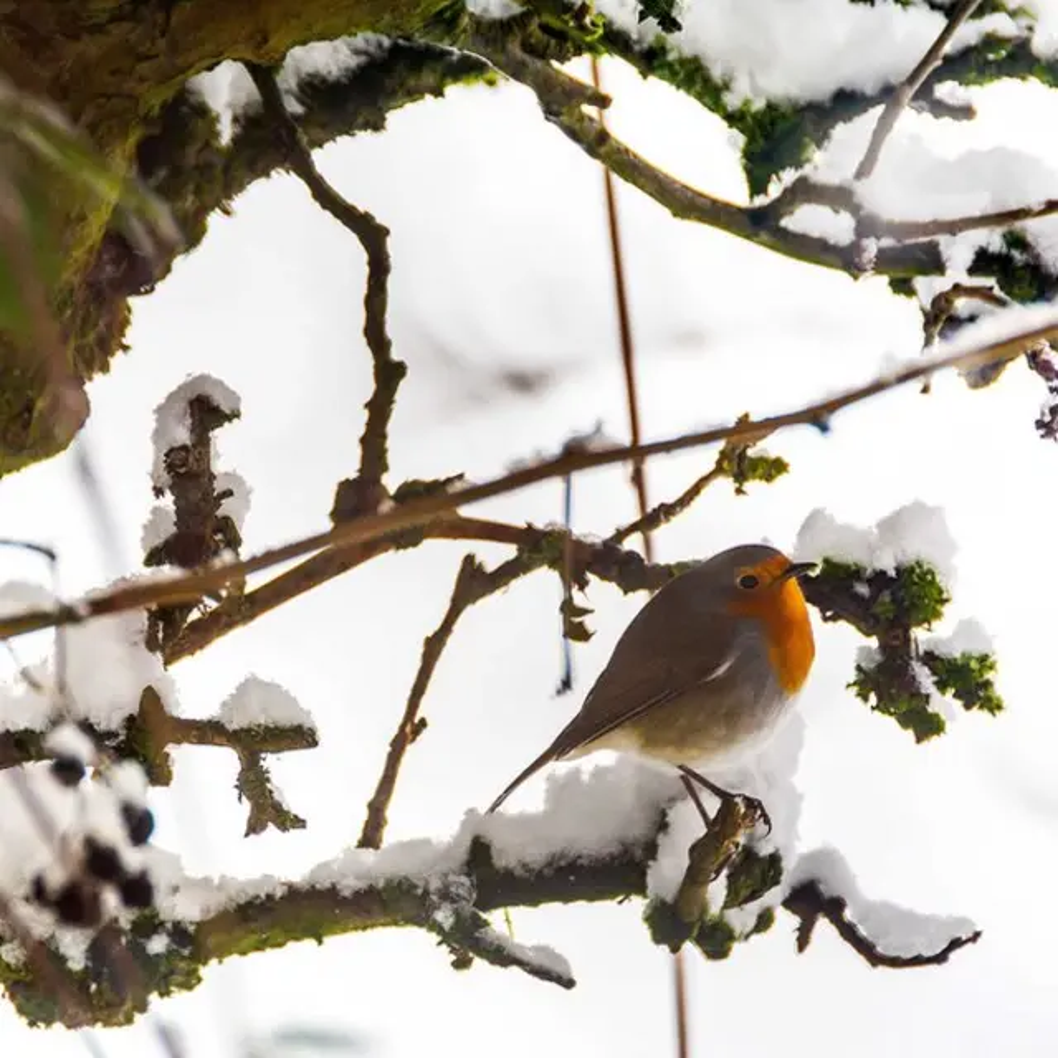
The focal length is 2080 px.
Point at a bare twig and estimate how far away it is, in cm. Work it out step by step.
Location: (371, 293)
Edge pixels: (271, 71), (384, 495)
Size in the image = sqrt((384 - 271)**2 + (495 - 71)**2) = 439 px
Actual size ~ 14.1 cm
Depth = focal length * actual size / size in the image = 2080 * 14.1 / 439 = 66.8 cm
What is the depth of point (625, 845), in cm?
68.1
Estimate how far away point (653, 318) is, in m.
0.771
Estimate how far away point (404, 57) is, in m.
0.727
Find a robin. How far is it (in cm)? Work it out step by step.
Location: (698, 670)
Edge pixels: (490, 809), (814, 567)
Size in the image = sqrt((814 - 490)**2 + (809 - 567)**2) = 404 px
Actual size ~ 15.2 cm
Depth = focal length * actual size / size in the image = 2080 * 15.2 / 404 = 78.3 cm
